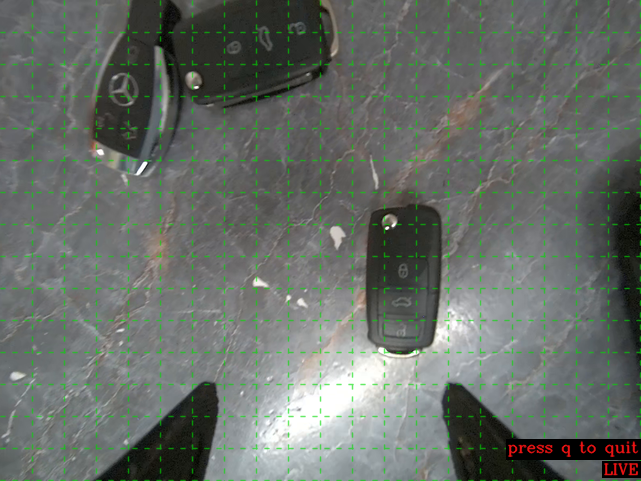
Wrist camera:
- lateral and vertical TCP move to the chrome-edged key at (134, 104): 3.4 in left, 3.3 in up
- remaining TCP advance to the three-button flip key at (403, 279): 1.5 in
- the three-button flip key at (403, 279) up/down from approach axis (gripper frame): 0.8 in up
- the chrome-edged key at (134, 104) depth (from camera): 4.6 in
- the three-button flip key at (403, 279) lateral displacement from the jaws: 1.2 in right
